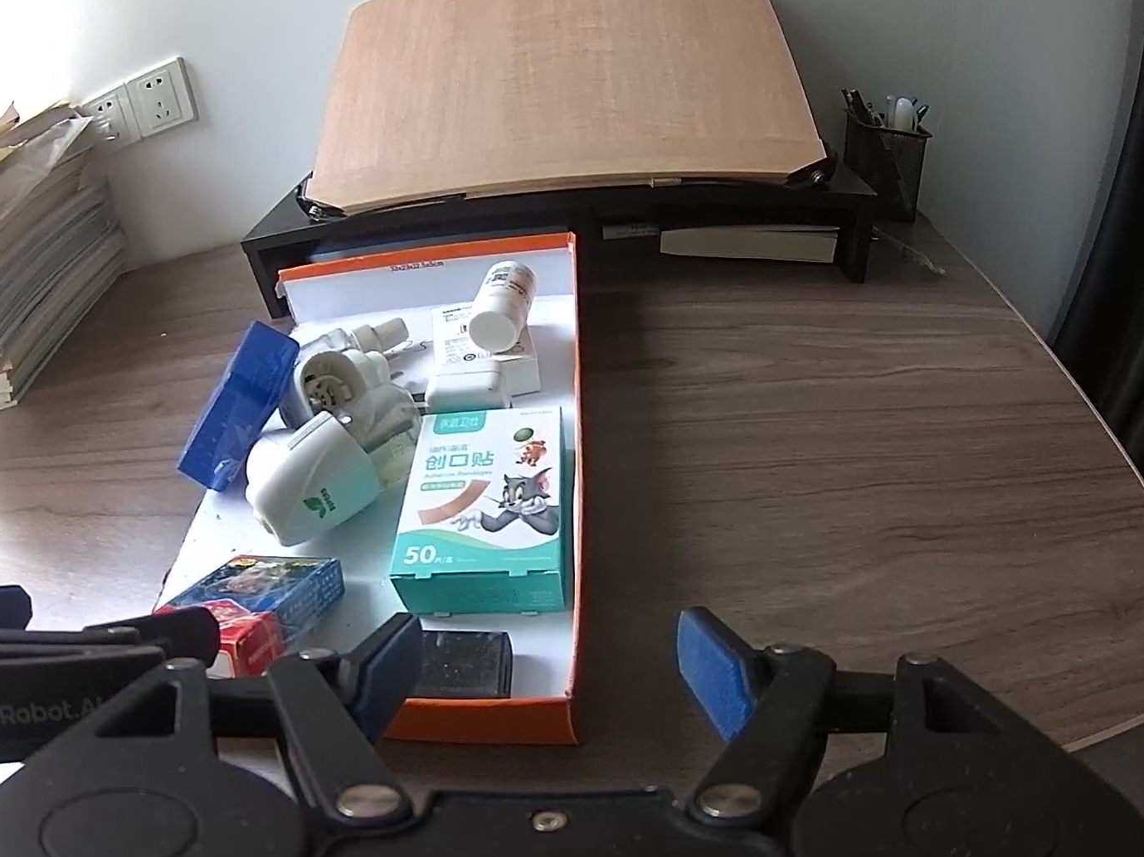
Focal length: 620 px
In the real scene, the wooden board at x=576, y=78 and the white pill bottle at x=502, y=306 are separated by 9.1 inches, point to point.
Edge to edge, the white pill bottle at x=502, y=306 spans 1.3 inches.
